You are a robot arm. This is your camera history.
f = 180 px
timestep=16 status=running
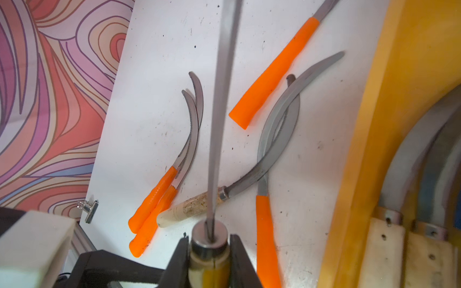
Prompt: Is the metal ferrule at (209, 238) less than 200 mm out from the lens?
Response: yes

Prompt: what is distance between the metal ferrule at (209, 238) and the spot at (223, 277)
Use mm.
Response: about 15 mm

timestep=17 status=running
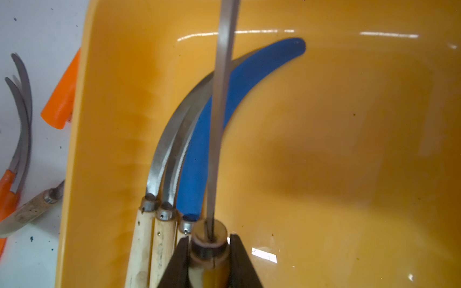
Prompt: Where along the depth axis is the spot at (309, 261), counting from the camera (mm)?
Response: about 146 mm

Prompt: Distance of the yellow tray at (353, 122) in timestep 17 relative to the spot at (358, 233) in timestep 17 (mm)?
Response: about 73 mm

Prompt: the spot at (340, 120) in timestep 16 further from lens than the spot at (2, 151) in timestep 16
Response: no

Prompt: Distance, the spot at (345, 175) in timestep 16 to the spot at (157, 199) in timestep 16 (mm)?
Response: about 289 mm

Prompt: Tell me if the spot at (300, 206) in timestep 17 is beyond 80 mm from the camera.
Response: yes

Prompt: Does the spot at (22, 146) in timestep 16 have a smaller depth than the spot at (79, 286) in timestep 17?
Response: no

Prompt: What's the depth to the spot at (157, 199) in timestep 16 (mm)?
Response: about 315 mm

